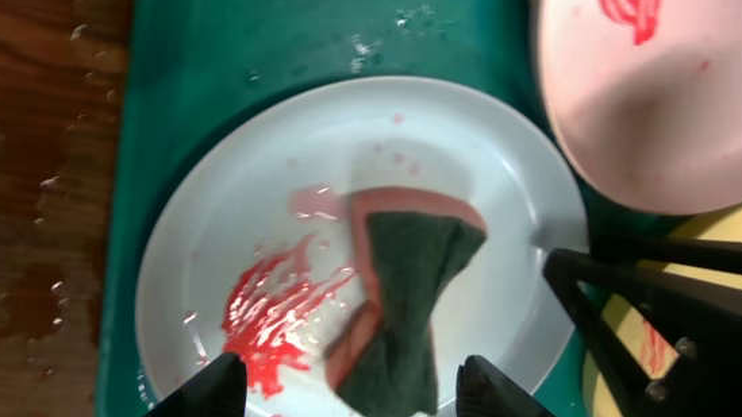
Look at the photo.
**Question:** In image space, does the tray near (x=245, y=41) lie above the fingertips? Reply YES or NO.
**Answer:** YES

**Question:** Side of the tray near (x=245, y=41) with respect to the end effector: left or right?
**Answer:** left

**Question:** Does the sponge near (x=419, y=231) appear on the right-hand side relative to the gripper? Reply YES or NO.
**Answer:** YES

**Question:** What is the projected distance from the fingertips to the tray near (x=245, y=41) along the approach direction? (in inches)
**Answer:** 3.6 inches

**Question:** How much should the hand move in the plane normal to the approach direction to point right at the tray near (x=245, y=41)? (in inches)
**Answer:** left: 1.4 inches, up: 2.4 inches

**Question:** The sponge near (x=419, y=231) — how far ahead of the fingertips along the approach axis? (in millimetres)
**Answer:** 69 millimetres

